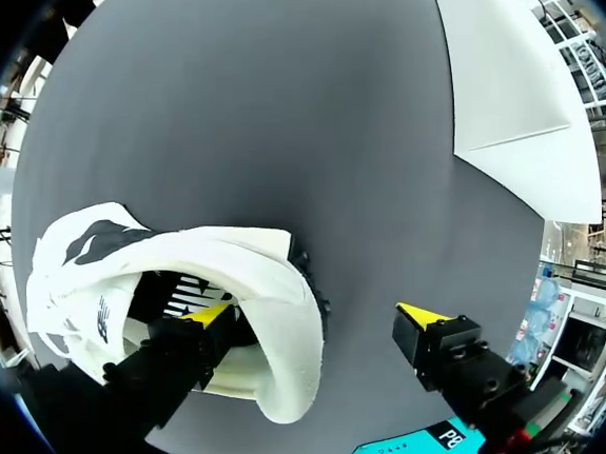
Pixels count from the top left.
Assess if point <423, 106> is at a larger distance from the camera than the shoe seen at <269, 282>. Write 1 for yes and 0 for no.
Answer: 1
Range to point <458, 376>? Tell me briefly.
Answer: Approximately 42 millimetres.
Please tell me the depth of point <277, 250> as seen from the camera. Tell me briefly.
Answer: Around 115 millimetres.
